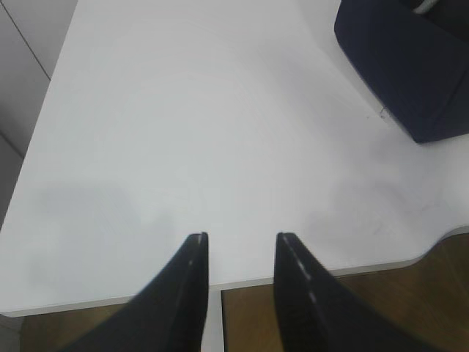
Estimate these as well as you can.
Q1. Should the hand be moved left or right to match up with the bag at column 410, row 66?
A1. right

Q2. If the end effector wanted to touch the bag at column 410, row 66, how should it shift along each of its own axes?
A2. right by 173 mm, up by 36 mm, forward by 279 mm

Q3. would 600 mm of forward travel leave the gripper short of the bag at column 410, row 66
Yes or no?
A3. no

